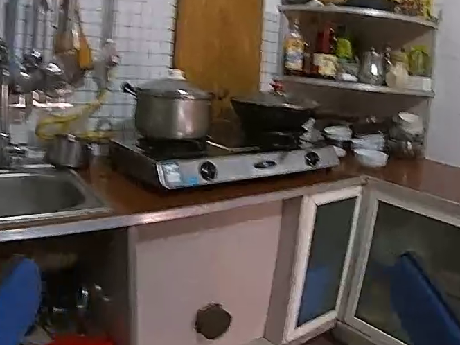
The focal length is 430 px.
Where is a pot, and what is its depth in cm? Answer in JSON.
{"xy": [172, 108], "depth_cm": 121.4}
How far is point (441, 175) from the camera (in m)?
1.55
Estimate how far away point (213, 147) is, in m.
1.32
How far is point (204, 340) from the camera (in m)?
1.27
